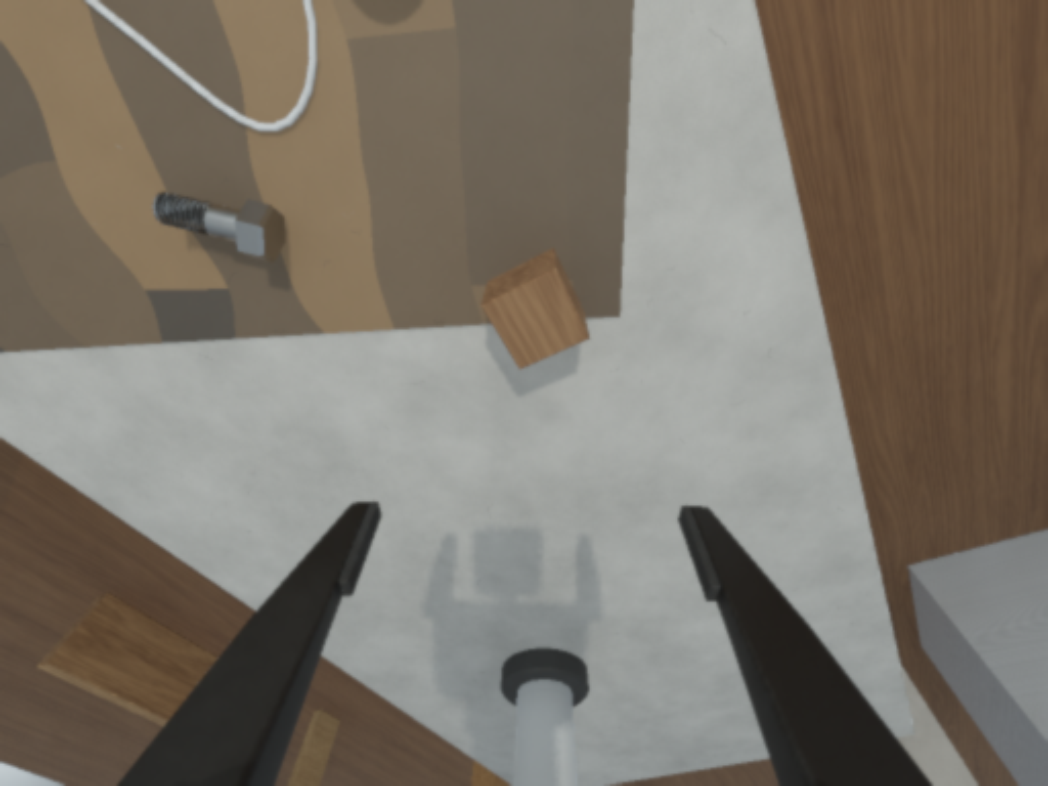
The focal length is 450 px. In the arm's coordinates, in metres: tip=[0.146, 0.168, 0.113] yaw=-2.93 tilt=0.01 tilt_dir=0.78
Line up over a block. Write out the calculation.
Block: pixel (535, 310)
Going straight down, the gripper lands at: (533, 327)
Gap right in the image ≈ 0.001 m
Gap up in the image ≈ 0.009 m
Image right, in the arm's axes = (cos(yaw), sin(yaw)) = (cos(-2.93), sin(-2.93)) = (-0.978, -0.210)
Image up, in the arm's axes = (-sin(yaw), cos(yaw)) = (0.210, -0.978)
Move = gap right × image right + gap up × image up = 0.001 × (-0.978, -0.210) + 0.009 × (0.210, -0.978) = (0.001, -0.009) m
Target = tip + move = (0.146, 0.168) + (0.001, -0.009) = (0.147, 0.159) m
Length of the move = √(0.001² + (-0.009)²) = 0.009 m
Lined up before moving (within 0.02 m)? 0.009 < 0.02, so yes
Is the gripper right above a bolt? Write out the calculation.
Bolt: pixel (244, 226)
Going straight down, the gripper lands at: (533, 327)
Gap right in the image ≈ -0.135 m
Gap up in the image ≈ 0.044 m
Image right, in the arm's axes = (cos(yaw), sin(yaw)) = (cos(-2.93), sin(-2.93)) = (-0.978, -0.210)
Image up, in the arm's axes = (-sin(yaw), cos(yaw)) = (0.210, -0.978)
Move = gap right × image right + gap up × image up = -0.135 × (-0.978, -0.210) + 0.044 × (0.210, -0.978) = (0.141, -0.015) m
Target = tip + move = (0.146, 0.168) + (0.141, -0.015) = (0.287, 0.153) m
Length of the move = √(0.141² + (-0.015)²) = 0.142 m
Lined up (within 0.02 m)? 0.142 ≥ 0.02, so no
